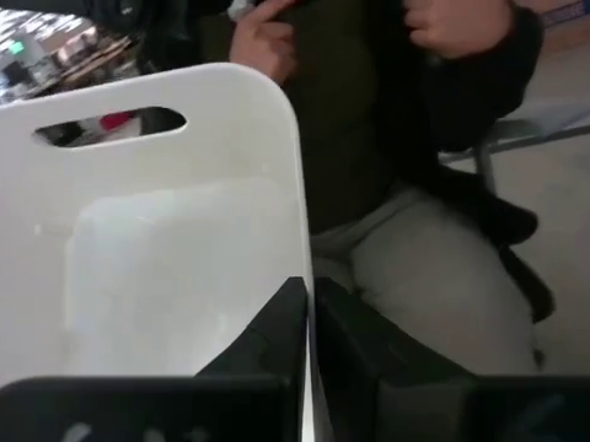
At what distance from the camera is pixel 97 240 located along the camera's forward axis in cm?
19.8

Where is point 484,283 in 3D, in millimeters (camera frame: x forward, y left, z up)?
(588, -274, -90)

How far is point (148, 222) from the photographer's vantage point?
0.197 m

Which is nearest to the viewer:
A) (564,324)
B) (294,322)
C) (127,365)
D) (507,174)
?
(294,322)

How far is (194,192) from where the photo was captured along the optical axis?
0.198 meters

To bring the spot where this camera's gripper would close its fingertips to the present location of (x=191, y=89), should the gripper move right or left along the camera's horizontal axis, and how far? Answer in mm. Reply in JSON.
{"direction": "left", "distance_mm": 42}

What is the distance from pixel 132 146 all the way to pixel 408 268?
0.533 m

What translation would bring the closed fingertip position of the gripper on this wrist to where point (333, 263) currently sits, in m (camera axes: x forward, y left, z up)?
(0.630, -0.066, -0.058)

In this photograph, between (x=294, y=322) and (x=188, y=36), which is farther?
(x=188, y=36)

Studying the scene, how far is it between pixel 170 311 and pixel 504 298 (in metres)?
0.534

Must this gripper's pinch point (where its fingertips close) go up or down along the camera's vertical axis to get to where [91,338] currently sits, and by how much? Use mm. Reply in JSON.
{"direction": "down", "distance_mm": 36}

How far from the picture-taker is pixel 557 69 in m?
1.759

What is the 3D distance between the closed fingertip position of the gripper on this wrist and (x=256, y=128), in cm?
8.0

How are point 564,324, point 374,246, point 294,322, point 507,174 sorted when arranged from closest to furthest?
1. point 294,322
2. point 374,246
3. point 564,324
4. point 507,174

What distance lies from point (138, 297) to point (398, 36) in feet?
1.673

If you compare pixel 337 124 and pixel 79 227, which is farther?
pixel 337 124

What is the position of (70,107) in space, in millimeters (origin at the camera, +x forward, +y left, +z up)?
(144, 84, 43)

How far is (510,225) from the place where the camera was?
0.694 meters

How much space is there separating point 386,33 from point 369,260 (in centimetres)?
35.1

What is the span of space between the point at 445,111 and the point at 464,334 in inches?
11.86

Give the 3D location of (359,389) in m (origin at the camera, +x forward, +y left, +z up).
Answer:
(0.065, -0.010, -0.028)

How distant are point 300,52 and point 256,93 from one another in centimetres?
40.4

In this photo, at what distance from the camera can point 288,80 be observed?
517mm

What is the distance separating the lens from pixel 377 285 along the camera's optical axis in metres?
0.659

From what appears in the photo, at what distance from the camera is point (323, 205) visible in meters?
0.667

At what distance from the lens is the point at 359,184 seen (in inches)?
25.82
